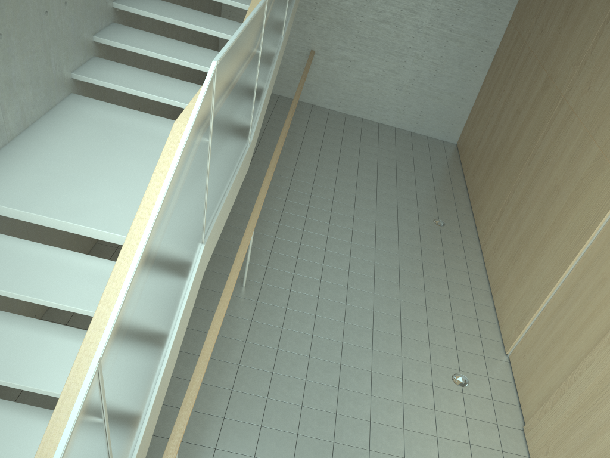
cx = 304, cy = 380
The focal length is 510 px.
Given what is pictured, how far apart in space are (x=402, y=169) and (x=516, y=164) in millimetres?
2239

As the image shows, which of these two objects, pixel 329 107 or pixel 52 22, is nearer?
pixel 52 22

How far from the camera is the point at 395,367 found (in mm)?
5208

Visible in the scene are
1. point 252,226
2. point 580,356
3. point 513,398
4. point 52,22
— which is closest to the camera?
point 52,22

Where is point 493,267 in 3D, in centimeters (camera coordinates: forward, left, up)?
(663, -247, 148)

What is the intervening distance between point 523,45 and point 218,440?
7.41 m

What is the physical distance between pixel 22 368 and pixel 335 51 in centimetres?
863

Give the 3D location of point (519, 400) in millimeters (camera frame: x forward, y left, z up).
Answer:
(5274, -2232, -206)

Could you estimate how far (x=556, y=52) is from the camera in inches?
245

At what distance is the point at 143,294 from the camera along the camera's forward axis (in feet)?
6.77

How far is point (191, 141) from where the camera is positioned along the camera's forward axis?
228 centimetres

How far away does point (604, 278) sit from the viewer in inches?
170

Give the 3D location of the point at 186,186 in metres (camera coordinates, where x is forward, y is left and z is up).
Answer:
(2.38, 0.56, 0.91)

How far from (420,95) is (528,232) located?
4841mm

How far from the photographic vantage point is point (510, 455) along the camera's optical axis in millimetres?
4743

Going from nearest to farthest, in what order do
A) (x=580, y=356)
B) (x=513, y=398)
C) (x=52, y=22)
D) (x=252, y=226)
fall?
1. (x=52, y=22)
2. (x=580, y=356)
3. (x=252, y=226)
4. (x=513, y=398)

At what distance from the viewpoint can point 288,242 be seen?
630cm

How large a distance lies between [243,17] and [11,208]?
7.63 m

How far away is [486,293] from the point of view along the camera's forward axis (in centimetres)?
649

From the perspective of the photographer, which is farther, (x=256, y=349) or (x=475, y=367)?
(x=475, y=367)

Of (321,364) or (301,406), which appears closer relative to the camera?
(301,406)

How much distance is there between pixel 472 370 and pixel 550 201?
6.65 feet

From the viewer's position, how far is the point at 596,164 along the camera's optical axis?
4777 mm
